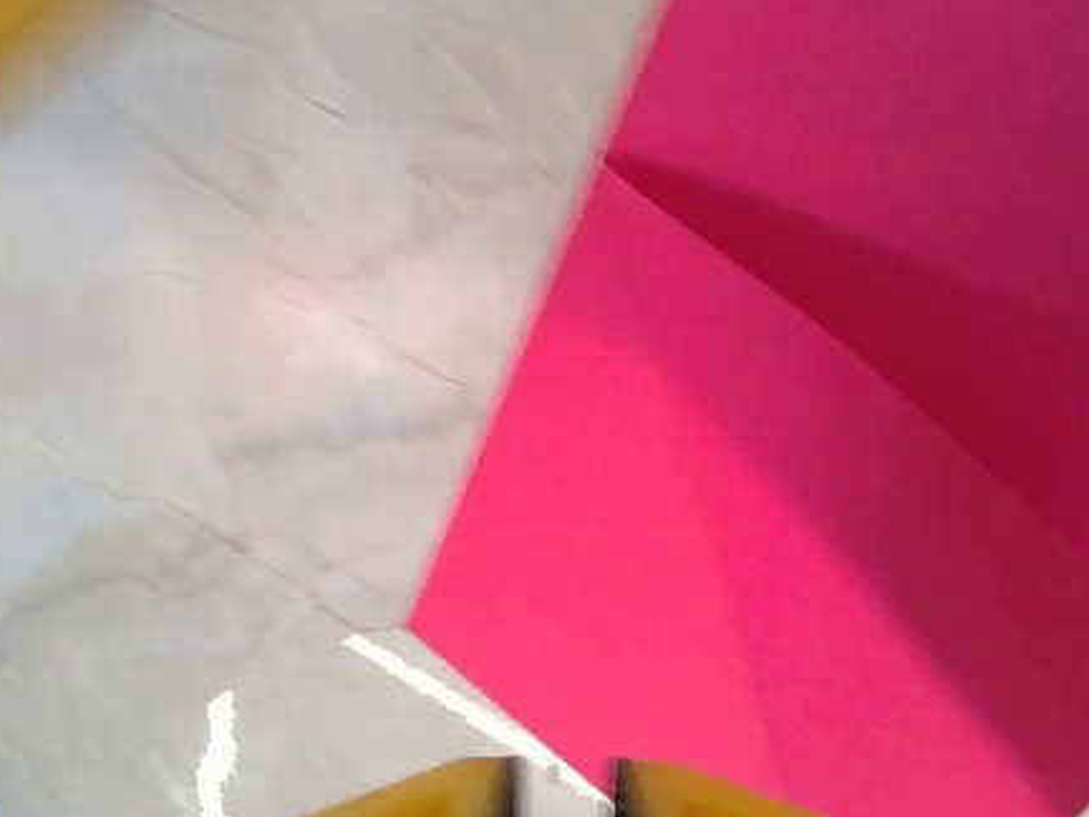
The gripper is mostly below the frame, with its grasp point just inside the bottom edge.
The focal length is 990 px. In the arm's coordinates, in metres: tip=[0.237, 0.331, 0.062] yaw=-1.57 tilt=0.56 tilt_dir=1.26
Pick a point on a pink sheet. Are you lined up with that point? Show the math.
Pink sheet: pixel (951, 354)
Spot straight below the gripper: (765, 594)
Gap right in the picture ≈ 0.021 m
Gap up in the picture ≈ 0.036 m
Picture right, in the arm's axes = (cos(yaw), sin(yaw)) = (cos(-1.57), sin(-1.57)) = (0.001, -1.000)
Picture up, in the arm's axes = (-sin(yaw), cos(yaw)) = (1.000, 0.001)
Move = gap right * picture right + gap up * picture up = 0.021 * (0.001, -1.000) + 0.036 * (1.000, 0.001) = (0.036, -0.021) m
Target = tip + move = (0.237, 0.331) + (0.036, -0.021) = (0.273, 0.310) m
Distance to move = sqrt(0.036^2 + (-0.021)^2) = 0.042 m
Lined up (within 0.02 m)? 0.042 >= 0.02, so no
